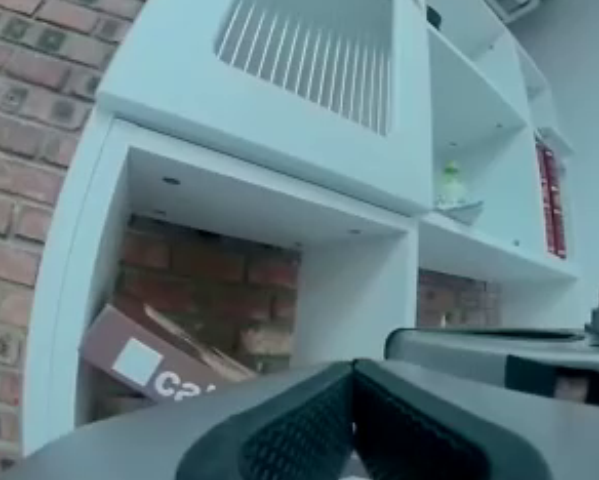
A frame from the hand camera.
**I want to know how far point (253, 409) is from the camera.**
It's roughly 7.9 cm from the lens.

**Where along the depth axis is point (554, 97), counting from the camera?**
93.2 cm.

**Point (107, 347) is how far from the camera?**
It's roughly 15.3 cm from the lens.

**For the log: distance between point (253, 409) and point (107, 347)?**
Around 11.6 cm, point to point.

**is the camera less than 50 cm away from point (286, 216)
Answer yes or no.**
Yes

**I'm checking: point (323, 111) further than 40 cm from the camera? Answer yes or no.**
No

